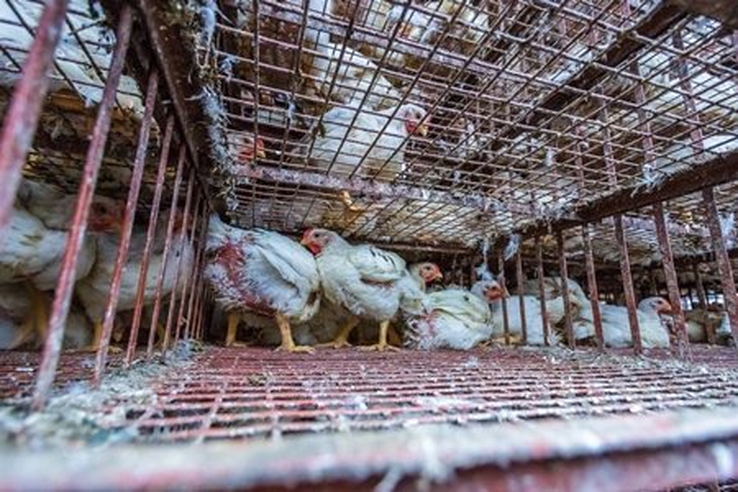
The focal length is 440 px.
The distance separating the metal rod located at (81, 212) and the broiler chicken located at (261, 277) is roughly 63.4 cm.
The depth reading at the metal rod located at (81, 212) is 38.5 cm.
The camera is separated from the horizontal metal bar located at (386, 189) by 89.6 cm.
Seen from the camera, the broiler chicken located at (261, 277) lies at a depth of 101.1 cm.
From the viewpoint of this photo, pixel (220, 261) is 101.2 cm away.
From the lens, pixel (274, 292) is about 102.6 cm away.
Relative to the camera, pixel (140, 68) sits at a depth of 51.2 cm.
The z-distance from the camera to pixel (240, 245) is 101.9 cm.
